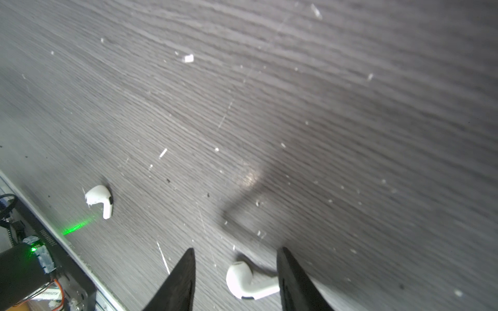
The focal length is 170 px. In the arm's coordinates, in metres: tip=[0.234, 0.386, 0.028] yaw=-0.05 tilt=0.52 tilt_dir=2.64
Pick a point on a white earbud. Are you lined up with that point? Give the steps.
White earbud: pixel (239, 274)
Going straight down, the gripper lands at: (245, 242)
Gap right in the image ≈ -0.001 m
Gap up in the image ≈ -0.018 m
Image right, in the arm's axes = (cos(yaw), sin(yaw)) = (cos(-0.05), sin(-0.05)) = (0.999, -0.050)
Image up, in the arm's axes = (-sin(yaw), cos(yaw)) = (0.050, 0.999)
Move = gap right × image right + gap up × image up = -0.001 × (0.999, -0.050) + (-0.018) × (0.050, 0.999) = (-0.002, -0.018) m
Target = tip + move = (0.234, 0.386) + (-0.002, -0.018) = (0.232, 0.368) m
Length of the move = √((-0.002)² + (-0.018)²) = 0.018 m
Lined up (within 0.02 m)? 0.018 < 0.02, so yes
